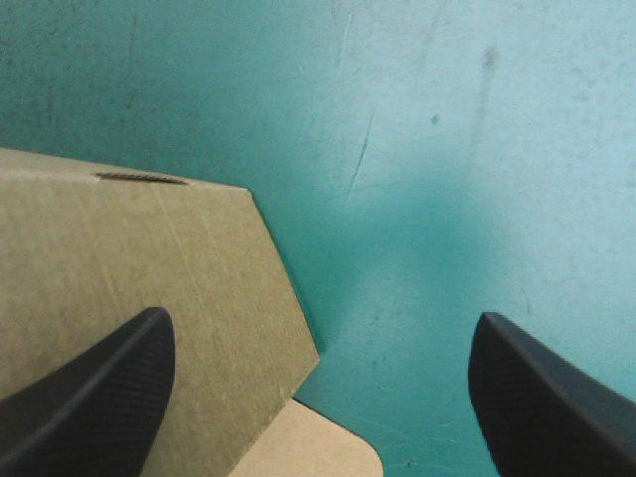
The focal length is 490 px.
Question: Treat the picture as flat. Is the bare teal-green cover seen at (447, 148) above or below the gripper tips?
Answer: In the picture, the bare teal-green cover seen at (447, 148) is above the gripper tips.

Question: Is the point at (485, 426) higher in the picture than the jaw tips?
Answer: No.

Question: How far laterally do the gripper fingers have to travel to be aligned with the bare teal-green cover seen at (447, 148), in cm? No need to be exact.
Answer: It comes to 6 centimeters to the right.

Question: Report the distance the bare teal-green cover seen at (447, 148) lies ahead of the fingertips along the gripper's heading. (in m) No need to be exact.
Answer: 0.14 meters or so.

